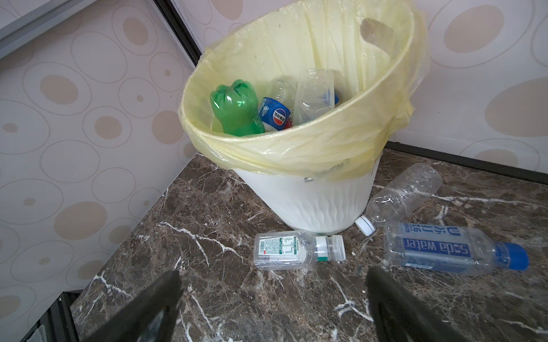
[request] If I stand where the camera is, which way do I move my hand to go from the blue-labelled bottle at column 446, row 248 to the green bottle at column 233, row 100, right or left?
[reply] left
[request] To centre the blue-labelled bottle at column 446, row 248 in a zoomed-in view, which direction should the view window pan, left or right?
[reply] right
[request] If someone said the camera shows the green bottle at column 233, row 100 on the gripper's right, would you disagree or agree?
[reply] disagree
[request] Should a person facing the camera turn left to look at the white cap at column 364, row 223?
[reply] yes
